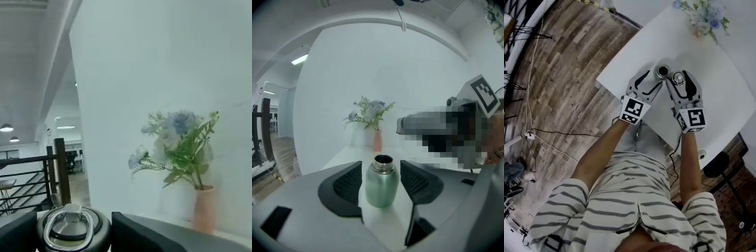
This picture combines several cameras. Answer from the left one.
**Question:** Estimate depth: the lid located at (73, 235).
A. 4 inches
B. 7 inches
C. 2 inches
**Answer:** C

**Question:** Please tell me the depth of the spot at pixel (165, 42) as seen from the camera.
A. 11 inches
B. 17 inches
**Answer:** B

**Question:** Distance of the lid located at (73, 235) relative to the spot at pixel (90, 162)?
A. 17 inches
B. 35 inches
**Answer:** B

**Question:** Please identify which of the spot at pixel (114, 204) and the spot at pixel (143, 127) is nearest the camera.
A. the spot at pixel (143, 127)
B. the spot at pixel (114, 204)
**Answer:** A

